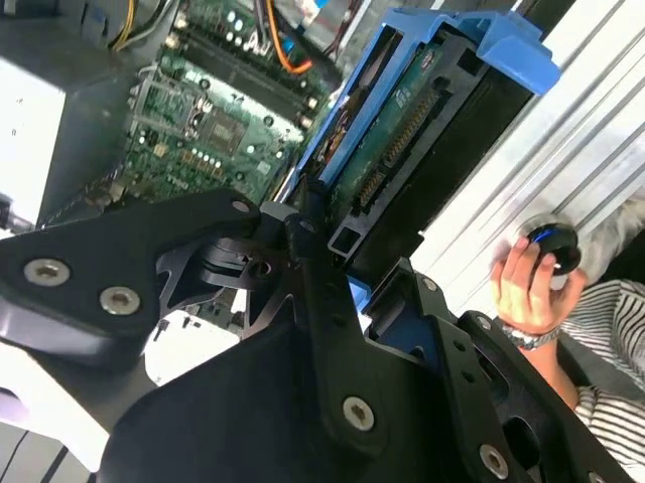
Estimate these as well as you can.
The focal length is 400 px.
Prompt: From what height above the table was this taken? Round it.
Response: It's 17 in up.

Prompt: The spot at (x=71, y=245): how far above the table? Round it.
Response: Its height is 15 in.

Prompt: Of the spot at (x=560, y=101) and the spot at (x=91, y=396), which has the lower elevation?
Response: The spot at (x=560, y=101) is lower.

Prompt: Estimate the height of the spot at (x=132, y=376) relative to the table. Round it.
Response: Its height is 16 in.

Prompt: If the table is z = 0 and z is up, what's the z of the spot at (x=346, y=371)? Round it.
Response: It's 16 in up.

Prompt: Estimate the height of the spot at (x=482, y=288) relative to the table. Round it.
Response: Its height is 0 in.

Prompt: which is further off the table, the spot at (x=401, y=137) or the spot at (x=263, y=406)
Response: It's the spot at (x=263, y=406).

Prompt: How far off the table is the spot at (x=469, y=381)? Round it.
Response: Its height is 15 in.

